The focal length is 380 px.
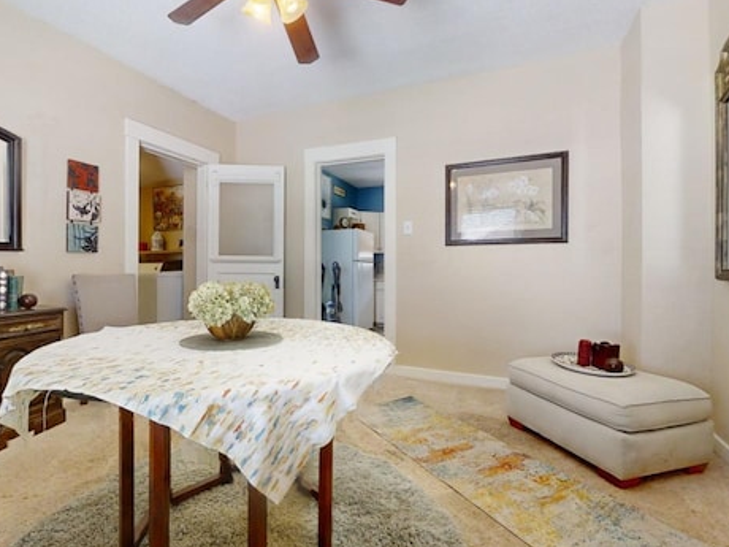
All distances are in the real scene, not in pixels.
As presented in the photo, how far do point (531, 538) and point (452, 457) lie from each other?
59 centimetres

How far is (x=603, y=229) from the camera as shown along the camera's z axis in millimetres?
2814

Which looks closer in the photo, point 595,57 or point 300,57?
point 300,57

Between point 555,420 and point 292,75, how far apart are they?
10.0ft

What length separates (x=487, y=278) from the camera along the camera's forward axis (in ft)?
10.2

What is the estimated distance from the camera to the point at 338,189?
6.01 m

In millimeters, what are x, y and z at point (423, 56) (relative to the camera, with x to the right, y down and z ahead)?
(434, -1618, 2852)

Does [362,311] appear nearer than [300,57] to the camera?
No

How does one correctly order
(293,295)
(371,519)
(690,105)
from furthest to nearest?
1. (293,295)
2. (690,105)
3. (371,519)

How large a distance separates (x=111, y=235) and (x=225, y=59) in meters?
1.58

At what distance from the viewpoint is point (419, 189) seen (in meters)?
3.31

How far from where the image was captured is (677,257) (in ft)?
7.55

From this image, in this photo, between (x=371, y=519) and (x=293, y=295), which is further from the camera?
(x=293, y=295)

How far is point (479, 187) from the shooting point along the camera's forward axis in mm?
3109

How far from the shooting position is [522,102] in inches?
118

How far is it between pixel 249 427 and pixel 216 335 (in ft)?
1.69

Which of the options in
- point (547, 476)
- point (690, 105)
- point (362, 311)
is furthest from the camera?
point (362, 311)

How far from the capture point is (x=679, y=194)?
2.30 meters

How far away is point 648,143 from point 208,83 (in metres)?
3.24

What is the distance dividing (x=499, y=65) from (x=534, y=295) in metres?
1.80

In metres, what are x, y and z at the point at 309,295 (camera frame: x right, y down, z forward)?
(-0.55, 0.22, 3.74)

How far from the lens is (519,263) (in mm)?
3021

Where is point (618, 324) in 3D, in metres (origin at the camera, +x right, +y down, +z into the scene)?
(1.79, 0.36, 2.80)
